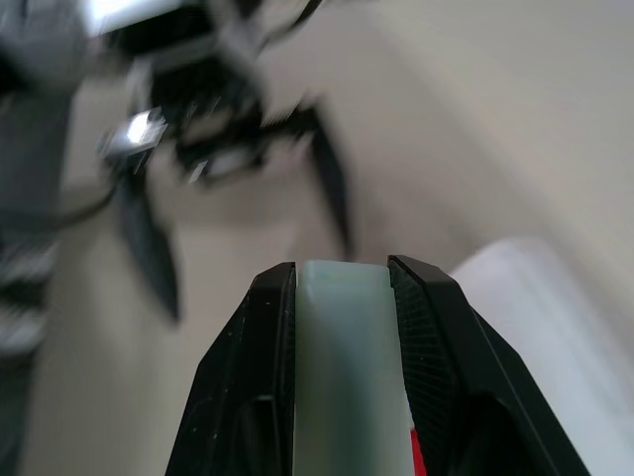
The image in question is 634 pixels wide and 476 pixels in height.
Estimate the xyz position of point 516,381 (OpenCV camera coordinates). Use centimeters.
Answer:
(3.2, 2.3, 6.1)

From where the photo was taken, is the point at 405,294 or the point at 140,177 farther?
the point at 140,177

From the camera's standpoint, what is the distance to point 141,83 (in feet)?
0.521

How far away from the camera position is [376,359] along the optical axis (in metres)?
0.086

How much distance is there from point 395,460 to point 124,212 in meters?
0.140

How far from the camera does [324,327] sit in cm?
8.8

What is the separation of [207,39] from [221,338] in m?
0.130

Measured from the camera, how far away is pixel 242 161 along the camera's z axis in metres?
0.190

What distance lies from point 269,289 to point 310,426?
0.032 metres

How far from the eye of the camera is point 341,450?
81 mm

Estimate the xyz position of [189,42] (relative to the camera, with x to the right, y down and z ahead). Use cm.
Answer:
(-4.8, -7.6, 15.2)

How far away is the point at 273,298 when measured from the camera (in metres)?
0.076

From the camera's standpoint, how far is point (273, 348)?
0.210 feet

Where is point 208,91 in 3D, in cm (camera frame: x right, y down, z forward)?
(-4.4, -6.1, 16.4)

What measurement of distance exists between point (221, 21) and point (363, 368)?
0.454ft

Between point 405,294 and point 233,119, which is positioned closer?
point 405,294

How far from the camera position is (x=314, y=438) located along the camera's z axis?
83mm

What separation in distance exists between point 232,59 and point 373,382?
0.137m

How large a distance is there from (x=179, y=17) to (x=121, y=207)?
7.9cm

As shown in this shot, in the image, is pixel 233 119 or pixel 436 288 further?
pixel 233 119

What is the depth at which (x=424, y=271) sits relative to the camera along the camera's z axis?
0.084 meters
